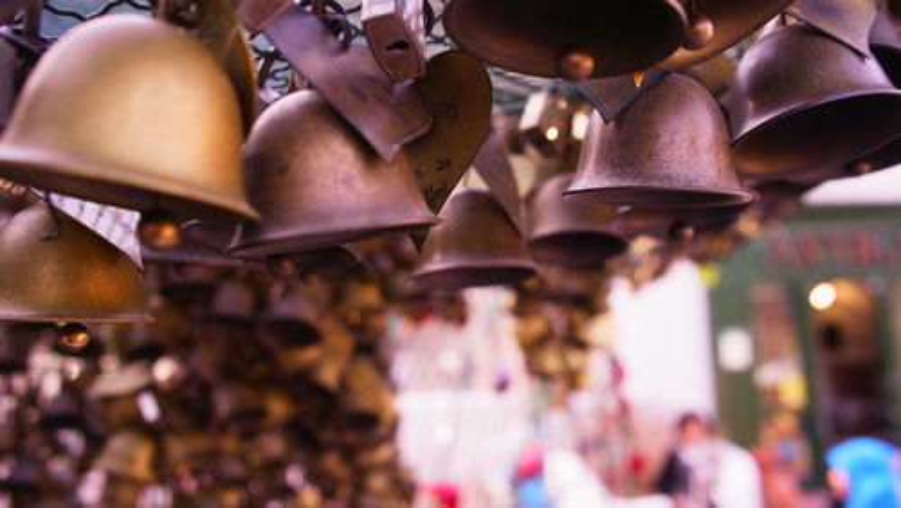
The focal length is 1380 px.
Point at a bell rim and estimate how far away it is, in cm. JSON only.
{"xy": [318, 238], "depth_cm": 39.2}
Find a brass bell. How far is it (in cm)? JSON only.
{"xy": [314, 181], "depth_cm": 38.6}
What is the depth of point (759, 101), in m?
0.450
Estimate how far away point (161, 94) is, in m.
0.348
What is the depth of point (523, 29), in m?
0.404
